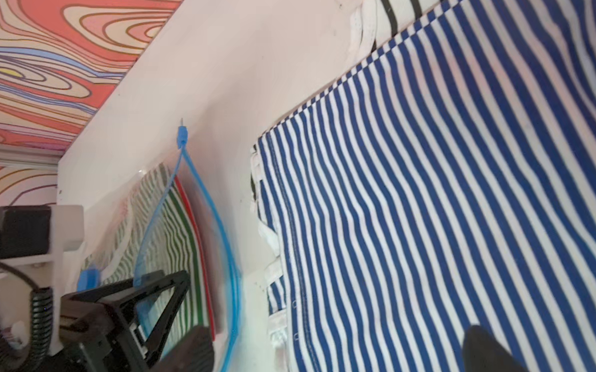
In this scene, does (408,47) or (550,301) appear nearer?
(550,301)

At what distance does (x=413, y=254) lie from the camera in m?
0.212

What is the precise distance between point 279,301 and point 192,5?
1.265ft

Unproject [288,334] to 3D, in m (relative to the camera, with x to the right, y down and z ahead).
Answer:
(-0.005, 0.107, 0.277)

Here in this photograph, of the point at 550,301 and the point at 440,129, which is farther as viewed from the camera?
the point at 440,129

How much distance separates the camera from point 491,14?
0.186 metres

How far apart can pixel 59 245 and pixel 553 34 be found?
346mm

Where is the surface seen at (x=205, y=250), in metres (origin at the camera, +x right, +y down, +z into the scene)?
(-0.098, 0.063, 0.388)

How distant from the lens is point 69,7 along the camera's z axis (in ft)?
1.672

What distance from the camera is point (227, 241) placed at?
1.181 feet

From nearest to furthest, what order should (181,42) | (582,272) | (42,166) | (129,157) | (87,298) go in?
1. (582,272)
2. (87,298)
3. (181,42)
4. (129,157)
5. (42,166)

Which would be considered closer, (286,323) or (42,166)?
(286,323)

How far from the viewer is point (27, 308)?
0.826 ft

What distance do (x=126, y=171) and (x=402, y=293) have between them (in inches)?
19.05

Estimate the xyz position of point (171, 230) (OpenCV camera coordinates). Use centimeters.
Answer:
(-14.4, 4.6, 41.9)

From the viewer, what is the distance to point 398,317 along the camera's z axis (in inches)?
8.43

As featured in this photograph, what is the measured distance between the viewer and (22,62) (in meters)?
0.595

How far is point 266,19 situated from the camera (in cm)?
35.0

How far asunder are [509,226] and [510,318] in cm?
4.4

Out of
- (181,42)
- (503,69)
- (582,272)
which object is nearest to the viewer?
(582,272)

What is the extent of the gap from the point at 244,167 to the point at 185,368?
277 millimetres

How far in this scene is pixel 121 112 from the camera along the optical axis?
1.969 feet

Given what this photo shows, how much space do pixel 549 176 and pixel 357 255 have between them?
130 millimetres
